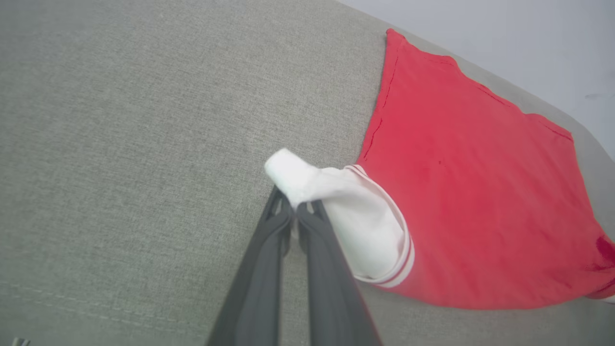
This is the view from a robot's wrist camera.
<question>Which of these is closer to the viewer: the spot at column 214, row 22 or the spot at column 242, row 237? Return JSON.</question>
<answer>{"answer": "spot at column 242, row 237"}</answer>
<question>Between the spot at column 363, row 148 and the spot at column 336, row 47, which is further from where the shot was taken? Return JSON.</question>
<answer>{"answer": "spot at column 336, row 47"}</answer>
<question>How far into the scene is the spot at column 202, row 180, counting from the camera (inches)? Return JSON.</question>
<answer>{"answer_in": 6.7}</answer>
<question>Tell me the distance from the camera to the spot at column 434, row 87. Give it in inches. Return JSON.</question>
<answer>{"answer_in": 12.5}</answer>
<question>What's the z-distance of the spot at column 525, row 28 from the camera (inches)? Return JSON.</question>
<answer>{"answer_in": 21.6}</answer>
